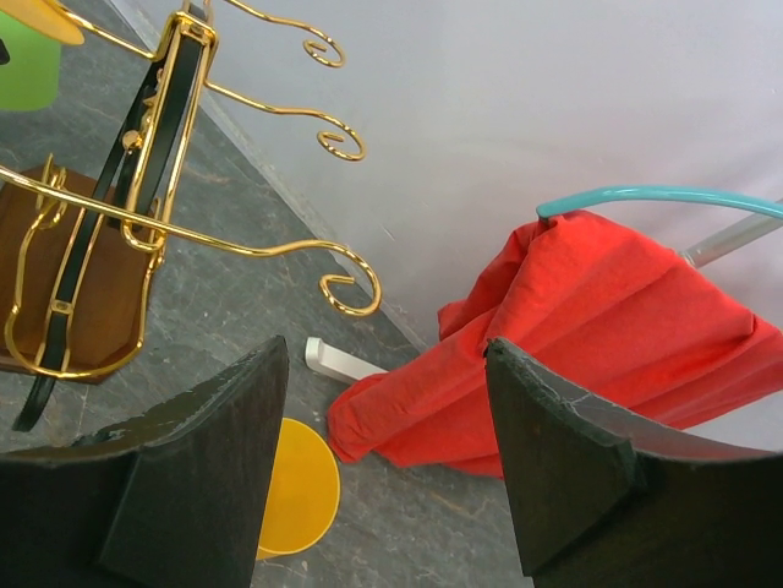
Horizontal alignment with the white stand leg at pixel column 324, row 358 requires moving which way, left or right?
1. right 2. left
2
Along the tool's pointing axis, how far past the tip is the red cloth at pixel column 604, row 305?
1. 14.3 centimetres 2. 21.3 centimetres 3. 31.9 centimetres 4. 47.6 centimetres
1
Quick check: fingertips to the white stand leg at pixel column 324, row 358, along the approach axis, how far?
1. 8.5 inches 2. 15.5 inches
1
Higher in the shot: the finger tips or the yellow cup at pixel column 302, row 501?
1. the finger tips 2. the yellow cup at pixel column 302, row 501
1
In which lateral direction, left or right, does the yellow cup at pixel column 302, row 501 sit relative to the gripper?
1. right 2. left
2
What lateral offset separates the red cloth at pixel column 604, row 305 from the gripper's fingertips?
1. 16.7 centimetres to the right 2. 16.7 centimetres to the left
1
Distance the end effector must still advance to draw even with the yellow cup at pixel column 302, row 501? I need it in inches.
0.7 inches.
